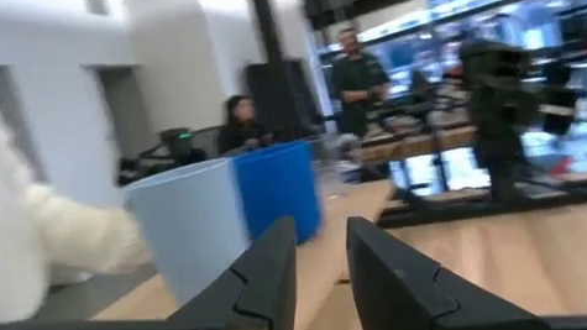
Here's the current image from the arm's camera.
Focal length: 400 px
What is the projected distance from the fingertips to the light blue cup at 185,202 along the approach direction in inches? The approach-axis offset between the TCP and the light blue cup at 185,202 is 5.3 inches.
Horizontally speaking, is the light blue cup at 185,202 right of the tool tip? No
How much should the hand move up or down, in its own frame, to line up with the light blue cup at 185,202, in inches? The gripper's vertical error to the light blue cup at 185,202, expressed in its own frame, is 2.2 inches down.
